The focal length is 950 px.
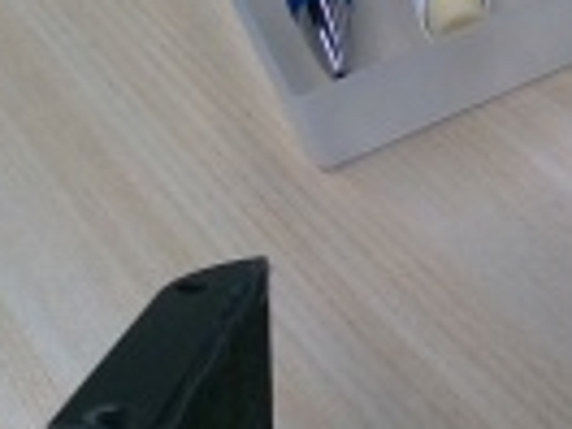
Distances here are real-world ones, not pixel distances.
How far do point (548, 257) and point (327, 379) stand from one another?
39 mm

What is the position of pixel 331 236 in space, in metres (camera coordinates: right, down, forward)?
(0.008, 0.004, 0.155)

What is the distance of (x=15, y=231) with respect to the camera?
172mm

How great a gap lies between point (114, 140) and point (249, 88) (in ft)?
0.085

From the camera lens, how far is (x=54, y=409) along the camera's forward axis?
0.151m

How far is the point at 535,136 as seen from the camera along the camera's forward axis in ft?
0.511

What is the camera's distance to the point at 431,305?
144mm

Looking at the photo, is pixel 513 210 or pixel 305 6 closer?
pixel 513 210

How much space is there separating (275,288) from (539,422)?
0.047 m

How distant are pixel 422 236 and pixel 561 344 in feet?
0.095

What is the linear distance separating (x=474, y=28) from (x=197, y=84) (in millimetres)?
55

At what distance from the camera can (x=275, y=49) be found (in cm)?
18.2

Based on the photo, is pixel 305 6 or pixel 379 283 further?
pixel 305 6

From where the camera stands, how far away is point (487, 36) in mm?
153

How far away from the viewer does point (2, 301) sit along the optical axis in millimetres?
164

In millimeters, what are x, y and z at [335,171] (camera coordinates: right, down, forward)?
(9, -7, 162)

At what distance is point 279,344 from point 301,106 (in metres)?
0.038

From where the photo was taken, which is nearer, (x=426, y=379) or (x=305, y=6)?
(x=426, y=379)

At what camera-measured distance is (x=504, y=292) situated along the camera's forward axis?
0.142m

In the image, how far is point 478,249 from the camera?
0.482 ft

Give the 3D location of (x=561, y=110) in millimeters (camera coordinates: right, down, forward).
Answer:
(47, -18, 157)
